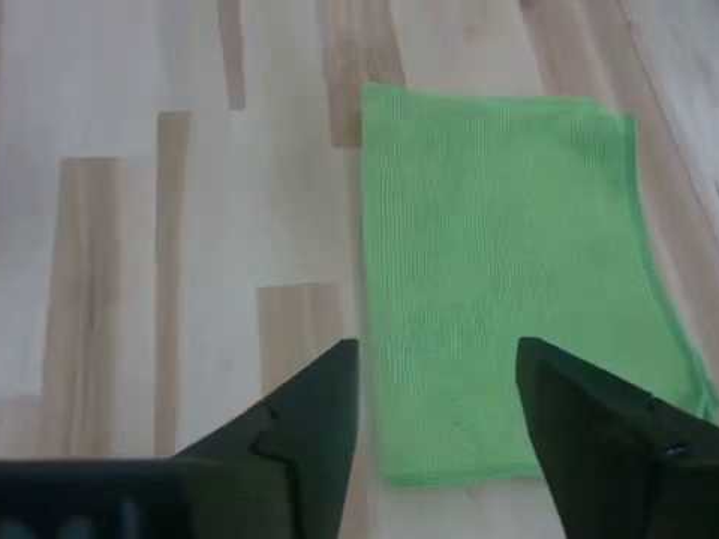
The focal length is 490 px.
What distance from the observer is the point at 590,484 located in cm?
7.3

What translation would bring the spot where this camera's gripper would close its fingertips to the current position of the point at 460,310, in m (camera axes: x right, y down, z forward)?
(0.031, 0.001, 0.122)

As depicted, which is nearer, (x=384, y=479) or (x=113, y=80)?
(x=384, y=479)

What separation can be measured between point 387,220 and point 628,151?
157 mm

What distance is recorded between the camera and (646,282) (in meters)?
0.244

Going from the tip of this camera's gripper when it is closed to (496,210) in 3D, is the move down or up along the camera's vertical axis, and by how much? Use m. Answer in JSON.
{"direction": "up", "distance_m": 0.051}

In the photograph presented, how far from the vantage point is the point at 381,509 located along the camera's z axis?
0.641 ft

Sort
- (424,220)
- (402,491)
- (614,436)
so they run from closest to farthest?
(614,436), (402,491), (424,220)

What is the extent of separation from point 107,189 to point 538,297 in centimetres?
21.7

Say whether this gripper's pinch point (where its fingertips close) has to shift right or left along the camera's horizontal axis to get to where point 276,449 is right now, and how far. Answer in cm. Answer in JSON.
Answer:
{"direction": "left", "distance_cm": 2.8}

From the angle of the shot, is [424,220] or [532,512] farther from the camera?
[424,220]

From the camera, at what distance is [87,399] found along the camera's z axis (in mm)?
203

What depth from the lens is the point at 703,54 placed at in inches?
12.51

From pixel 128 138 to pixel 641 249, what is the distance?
27.5 centimetres

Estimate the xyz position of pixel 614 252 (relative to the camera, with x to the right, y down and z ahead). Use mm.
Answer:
(138, -9, 249)

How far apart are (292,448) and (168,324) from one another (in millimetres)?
175

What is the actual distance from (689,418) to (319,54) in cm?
27.2

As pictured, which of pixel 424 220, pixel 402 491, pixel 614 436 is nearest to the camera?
pixel 614 436

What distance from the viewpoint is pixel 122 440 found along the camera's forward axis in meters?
0.198

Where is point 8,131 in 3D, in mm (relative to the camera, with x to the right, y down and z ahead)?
(-170, -67, 246)

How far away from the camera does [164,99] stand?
26.1cm

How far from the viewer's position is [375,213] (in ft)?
0.808

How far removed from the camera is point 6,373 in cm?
20.5

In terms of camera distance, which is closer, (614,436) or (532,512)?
(614,436)

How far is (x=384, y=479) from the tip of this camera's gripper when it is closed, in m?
0.115

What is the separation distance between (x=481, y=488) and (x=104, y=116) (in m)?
0.255

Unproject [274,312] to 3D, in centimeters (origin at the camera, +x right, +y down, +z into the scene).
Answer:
(-3.8, 2.0, 22.3)
